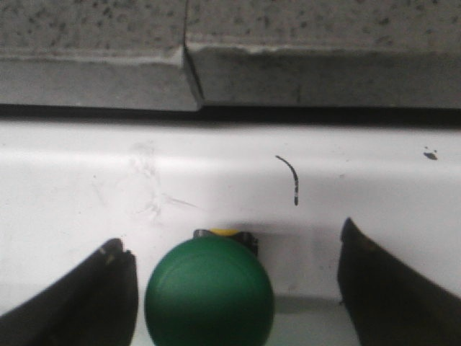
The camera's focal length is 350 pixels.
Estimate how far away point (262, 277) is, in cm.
10.3
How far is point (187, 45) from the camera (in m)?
0.099
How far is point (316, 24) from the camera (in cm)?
9.8
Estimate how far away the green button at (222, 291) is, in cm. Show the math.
Physical size ~ 3.7 cm
Edges: (146, 291), (271, 291)
Size in pixels = 271 - 146 = 125 px
Depth = focal length * physical size / size in pixels = 350 * 3.7 / 125 = 10.4 cm
